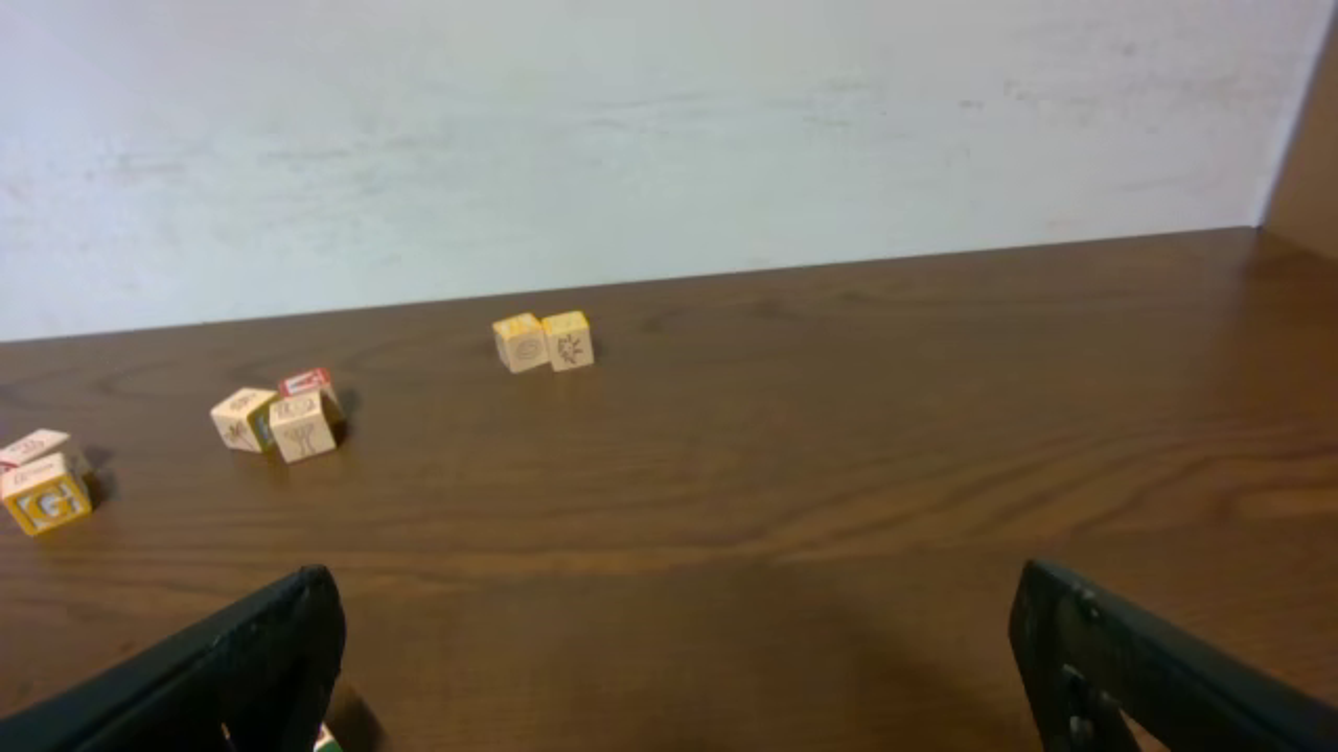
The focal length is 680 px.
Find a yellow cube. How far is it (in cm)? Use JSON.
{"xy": [565, 326], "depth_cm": 47.7}
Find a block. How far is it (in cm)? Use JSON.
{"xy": [239, 414], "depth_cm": 41.4}
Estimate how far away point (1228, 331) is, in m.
0.455
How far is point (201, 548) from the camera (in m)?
0.359
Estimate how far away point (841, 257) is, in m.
0.594
